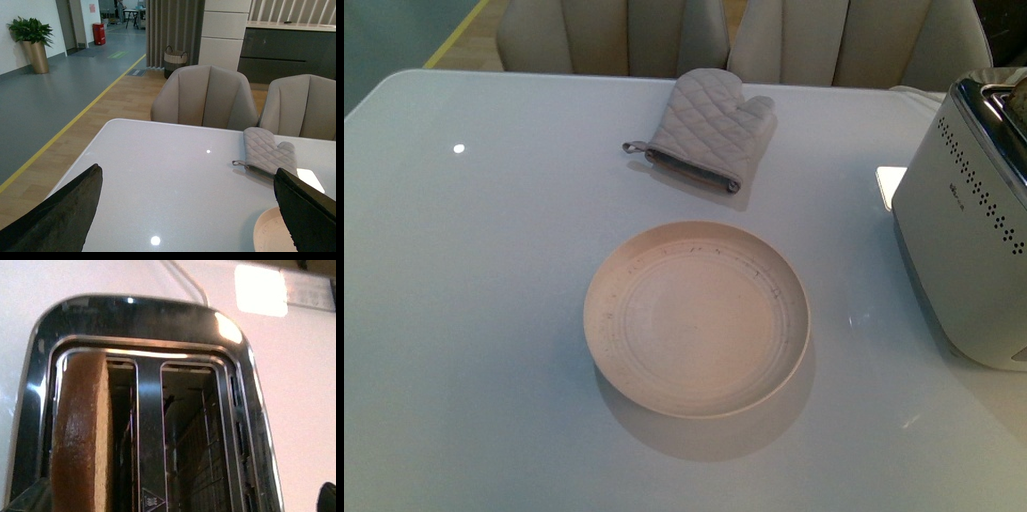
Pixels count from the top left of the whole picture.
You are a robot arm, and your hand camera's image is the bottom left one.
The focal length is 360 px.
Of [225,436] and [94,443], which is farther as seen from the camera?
[225,436]

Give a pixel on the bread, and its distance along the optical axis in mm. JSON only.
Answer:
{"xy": [84, 454], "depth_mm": 149}

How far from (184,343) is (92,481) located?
0.144m

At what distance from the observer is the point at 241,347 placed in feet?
0.898

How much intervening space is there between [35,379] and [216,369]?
0.420ft

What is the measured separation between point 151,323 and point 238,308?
14.47 inches

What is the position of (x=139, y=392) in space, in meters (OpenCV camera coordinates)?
(-0.019, 0.005, 0.239)

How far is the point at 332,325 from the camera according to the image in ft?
2.071

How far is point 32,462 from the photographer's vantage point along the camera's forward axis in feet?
0.671

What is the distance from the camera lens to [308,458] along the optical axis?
477 millimetres

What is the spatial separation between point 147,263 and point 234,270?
0.158m

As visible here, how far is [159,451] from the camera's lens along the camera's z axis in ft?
0.727

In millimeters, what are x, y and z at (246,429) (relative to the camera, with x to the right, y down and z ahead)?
(53, 30, 240)

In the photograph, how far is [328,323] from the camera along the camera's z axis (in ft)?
2.073

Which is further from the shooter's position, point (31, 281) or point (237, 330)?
point (31, 281)

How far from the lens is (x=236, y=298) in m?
0.612

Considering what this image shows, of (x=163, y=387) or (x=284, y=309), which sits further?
(x=284, y=309)

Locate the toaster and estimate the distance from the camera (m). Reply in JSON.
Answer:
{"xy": [262, 490], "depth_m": 0.223}

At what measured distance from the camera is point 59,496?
145 mm
